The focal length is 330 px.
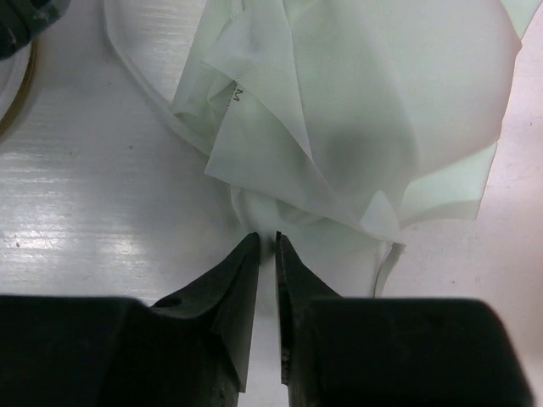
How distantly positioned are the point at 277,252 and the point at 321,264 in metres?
0.047

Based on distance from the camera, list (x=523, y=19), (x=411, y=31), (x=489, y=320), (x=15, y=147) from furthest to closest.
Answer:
(x=523, y=19)
(x=15, y=147)
(x=411, y=31)
(x=489, y=320)

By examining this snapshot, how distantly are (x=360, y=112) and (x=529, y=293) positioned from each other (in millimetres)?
173

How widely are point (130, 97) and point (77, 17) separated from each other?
0.037 meters

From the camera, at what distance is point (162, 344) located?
0.044m

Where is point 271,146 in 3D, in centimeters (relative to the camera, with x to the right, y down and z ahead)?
(-0.2, -2.0, 12.2)

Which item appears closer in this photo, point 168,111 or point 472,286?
point 168,111

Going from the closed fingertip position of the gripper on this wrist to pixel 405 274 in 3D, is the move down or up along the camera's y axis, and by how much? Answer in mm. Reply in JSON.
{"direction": "down", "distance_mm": 21}

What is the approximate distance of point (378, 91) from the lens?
0.374 ft

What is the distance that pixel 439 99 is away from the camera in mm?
122

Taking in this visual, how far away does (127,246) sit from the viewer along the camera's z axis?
15.6cm

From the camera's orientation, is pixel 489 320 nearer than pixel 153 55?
Yes

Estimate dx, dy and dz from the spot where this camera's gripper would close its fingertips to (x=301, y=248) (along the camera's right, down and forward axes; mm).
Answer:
(17, 5, 18)

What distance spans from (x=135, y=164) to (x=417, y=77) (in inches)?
4.78

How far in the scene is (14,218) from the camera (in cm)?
14.5

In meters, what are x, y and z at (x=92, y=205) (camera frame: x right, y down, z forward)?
(-0.084, 0.002, 0.150)

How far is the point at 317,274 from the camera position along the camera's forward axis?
6.84 inches

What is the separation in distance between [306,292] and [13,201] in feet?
0.455

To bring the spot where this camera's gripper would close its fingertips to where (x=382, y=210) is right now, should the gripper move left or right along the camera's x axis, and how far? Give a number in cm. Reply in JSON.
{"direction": "right", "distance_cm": 5.0}

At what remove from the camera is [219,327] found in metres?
0.066

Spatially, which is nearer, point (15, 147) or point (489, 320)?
point (489, 320)

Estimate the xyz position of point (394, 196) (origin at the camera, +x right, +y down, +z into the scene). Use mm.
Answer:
(49, -2, 142)

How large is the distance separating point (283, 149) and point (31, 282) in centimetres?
13.1

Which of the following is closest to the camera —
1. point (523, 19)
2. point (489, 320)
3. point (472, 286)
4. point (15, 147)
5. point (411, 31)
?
point (489, 320)

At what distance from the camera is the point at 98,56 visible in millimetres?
140

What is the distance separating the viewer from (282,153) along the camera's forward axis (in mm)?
123

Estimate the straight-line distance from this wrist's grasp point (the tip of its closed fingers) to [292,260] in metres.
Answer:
0.041
